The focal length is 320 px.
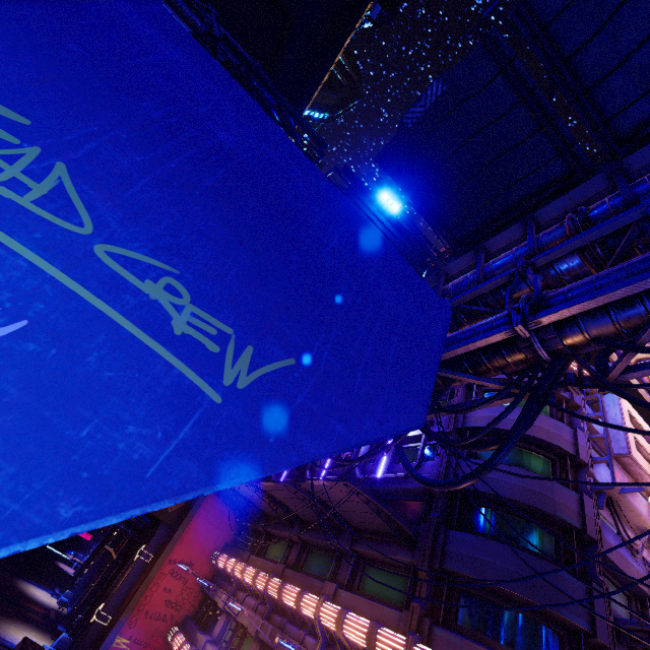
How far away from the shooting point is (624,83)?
7.20m

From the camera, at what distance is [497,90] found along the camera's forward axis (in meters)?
8.16

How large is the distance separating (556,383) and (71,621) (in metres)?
40.4

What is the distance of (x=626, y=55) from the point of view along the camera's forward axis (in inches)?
273

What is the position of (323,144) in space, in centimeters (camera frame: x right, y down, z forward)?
(-3, -354, 639)

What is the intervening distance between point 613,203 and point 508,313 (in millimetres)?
3345

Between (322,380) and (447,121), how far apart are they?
345 inches

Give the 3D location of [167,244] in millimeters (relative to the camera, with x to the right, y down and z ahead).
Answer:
(-1675, -856, 3447)

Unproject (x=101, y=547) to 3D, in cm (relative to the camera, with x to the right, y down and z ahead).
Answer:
(-3060, 3046, 4441)

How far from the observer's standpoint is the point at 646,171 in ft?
25.0

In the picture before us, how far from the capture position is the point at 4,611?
24.1 metres

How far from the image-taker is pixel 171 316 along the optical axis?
10.5 ft

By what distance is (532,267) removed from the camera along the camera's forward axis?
7.83 m

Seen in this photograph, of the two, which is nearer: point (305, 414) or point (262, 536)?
point (305, 414)

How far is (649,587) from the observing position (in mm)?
3516

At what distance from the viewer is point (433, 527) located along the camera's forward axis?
1293 centimetres

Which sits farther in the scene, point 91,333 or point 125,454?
point 91,333

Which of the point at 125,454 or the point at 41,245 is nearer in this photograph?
the point at 125,454

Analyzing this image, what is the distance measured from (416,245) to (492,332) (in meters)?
2.50

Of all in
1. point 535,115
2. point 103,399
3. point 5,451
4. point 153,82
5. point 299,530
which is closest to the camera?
point 5,451

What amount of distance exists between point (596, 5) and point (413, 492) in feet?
56.3

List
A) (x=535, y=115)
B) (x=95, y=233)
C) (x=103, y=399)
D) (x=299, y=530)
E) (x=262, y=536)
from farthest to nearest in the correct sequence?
(x=262, y=536) > (x=299, y=530) > (x=535, y=115) > (x=95, y=233) > (x=103, y=399)

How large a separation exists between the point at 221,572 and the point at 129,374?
2805 cm
